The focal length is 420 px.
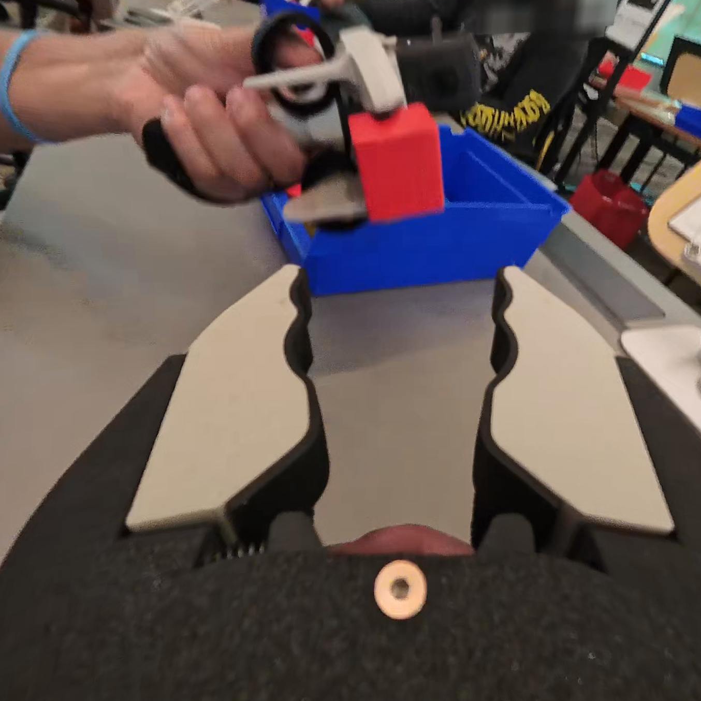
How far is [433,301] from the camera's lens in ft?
1.376

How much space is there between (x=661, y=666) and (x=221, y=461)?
6.3cm

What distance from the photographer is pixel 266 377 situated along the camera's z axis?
8.8 cm

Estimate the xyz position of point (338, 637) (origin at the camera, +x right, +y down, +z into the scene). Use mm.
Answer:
(0, 30, 50)

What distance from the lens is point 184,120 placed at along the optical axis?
21.3 centimetres

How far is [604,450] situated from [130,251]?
405 mm

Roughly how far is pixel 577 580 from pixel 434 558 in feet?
0.057

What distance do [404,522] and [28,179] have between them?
459mm

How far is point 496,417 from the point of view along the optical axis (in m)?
0.075

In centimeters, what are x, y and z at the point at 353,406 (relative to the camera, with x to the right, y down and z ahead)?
(0.6, 3.8, 31.7)

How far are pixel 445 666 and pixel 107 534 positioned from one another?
1.89 inches

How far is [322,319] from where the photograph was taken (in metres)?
0.372

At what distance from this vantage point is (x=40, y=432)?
269 mm

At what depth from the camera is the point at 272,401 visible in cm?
8.3

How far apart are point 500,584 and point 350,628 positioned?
0.059ft

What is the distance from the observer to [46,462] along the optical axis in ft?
0.851

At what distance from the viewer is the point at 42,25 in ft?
5.041

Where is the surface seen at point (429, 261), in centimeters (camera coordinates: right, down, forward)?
(8.2, -9.1, 39.9)
